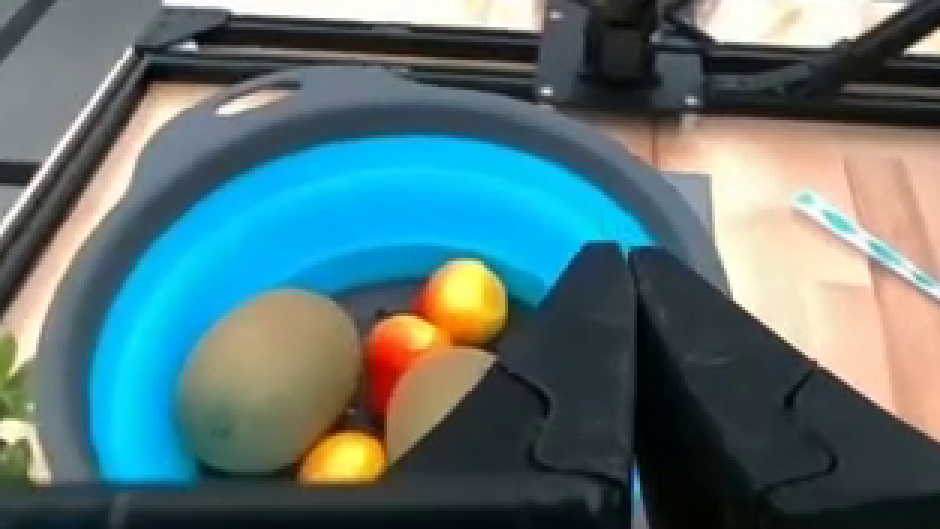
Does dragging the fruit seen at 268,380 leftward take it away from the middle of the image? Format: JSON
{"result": "yes"}

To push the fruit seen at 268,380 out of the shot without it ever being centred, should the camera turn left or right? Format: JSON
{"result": "right"}

